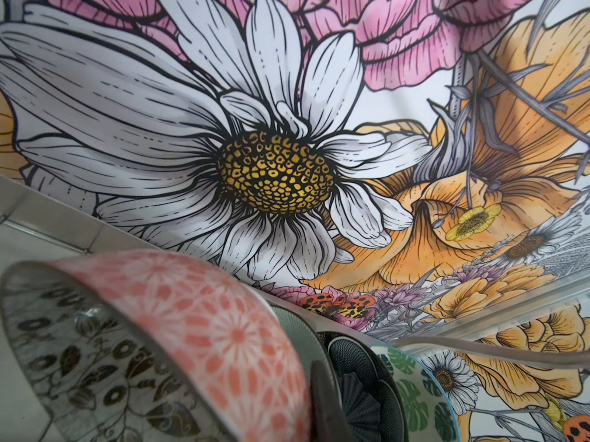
Prompt: What's the camera depth reading for pixel 272,278? (in centimeters) Answer in JSON.
Response: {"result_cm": 33.0}

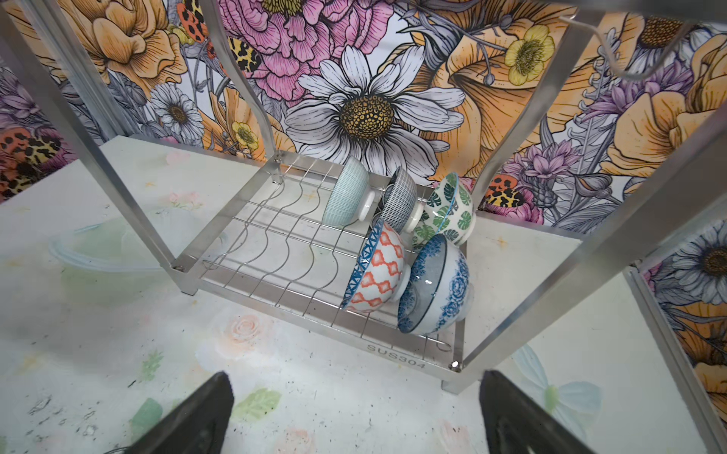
Prompt: What's the camera depth reading for pixel 86,302? (in centimeters) Answer in JSON.
Response: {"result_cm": 35.9}

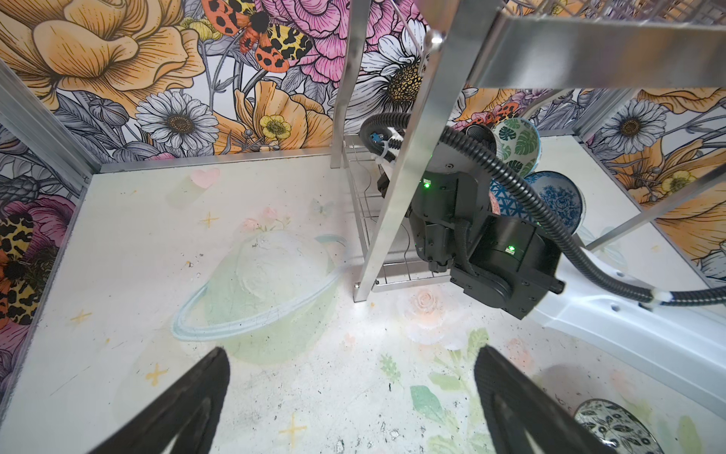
Prompt: What's the camera depth reading for pixel 55,260? (in centimeters) Answer in JSON.
Response: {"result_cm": 38.1}

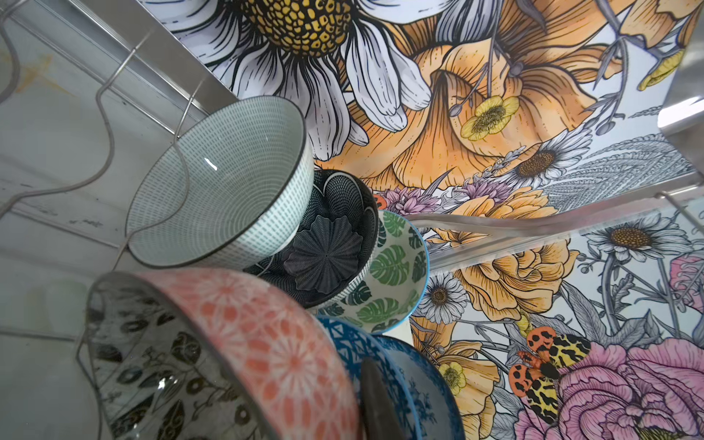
Prompt: What's the camera depth reading for pixel 467,197? (in centimeters) Answer in JSON.
Response: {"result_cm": 44.4}

